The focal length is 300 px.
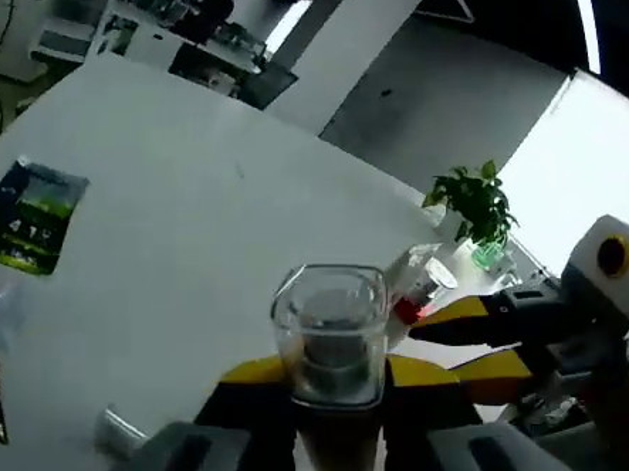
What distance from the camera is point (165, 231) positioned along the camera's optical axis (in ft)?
1.079

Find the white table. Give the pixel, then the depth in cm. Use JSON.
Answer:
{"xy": [165, 207], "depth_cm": 36.0}

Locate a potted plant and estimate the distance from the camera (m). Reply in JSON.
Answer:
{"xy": [477, 200], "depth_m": 1.026}

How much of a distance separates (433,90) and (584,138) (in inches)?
72.22

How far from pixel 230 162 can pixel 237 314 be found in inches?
14.53

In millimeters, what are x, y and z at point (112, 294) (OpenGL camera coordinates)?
(-185, -55, -225)

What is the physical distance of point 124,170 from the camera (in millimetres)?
356

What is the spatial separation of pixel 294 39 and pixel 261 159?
2795 millimetres

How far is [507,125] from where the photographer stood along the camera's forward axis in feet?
7.568

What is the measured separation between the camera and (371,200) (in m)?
0.953

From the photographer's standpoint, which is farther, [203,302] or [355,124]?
[355,124]

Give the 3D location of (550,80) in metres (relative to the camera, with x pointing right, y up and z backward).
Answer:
(2.327, 1.545, -1.989)

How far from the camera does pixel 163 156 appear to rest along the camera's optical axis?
0.447m

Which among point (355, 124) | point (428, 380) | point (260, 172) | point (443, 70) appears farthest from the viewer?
point (355, 124)

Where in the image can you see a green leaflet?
(24, 214)

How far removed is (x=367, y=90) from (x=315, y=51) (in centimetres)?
141.5

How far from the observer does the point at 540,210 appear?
1.992 meters

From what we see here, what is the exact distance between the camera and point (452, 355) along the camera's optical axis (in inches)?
18.16

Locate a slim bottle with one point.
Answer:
(330, 324)

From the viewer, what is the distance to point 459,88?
276.5cm
